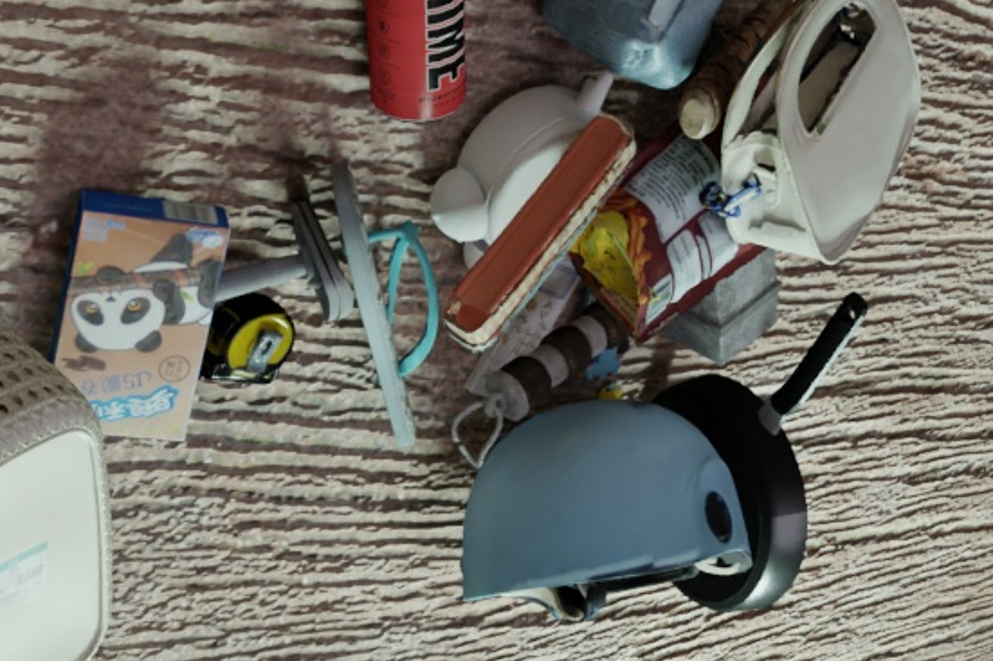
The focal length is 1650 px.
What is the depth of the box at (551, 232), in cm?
109.8
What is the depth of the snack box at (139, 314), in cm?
99.4
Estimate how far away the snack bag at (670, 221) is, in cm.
119.9
